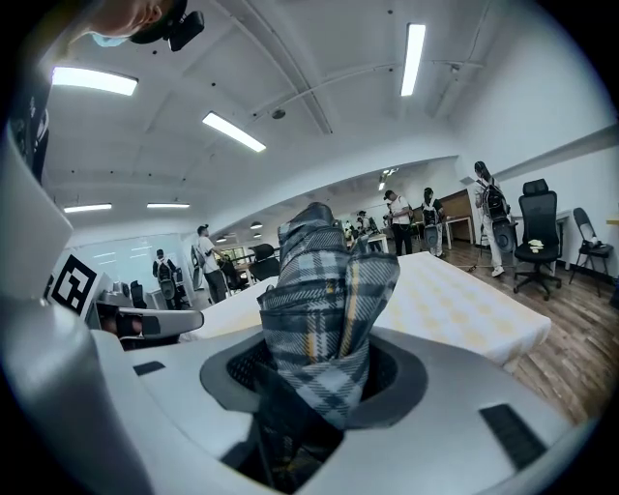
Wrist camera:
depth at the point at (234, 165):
316.8 cm
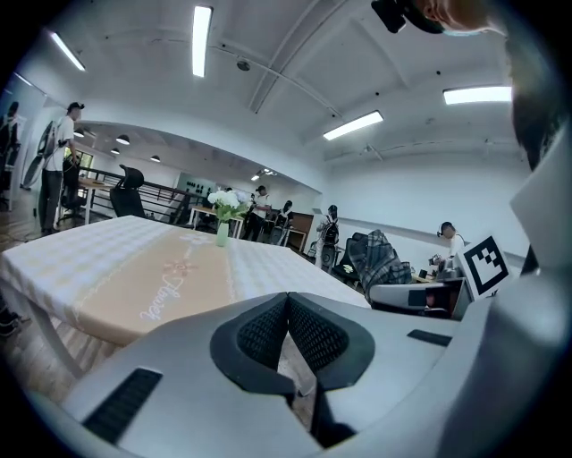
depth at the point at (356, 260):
20.5 cm
